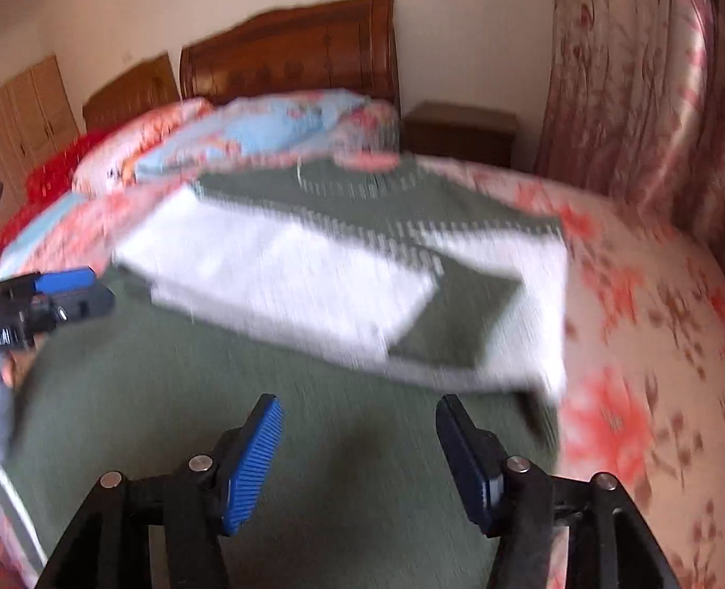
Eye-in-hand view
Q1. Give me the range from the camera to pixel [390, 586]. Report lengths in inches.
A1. That's 3.7 in.

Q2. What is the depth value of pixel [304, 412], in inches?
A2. I'd say 6.2 in.

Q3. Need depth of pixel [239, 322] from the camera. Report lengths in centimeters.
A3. 19.8 cm or so.

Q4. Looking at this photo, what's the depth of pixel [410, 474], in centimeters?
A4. 13.1 cm, roughly.

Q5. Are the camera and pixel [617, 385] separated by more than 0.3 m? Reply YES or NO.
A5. NO

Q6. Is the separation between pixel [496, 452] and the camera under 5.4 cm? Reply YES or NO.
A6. NO

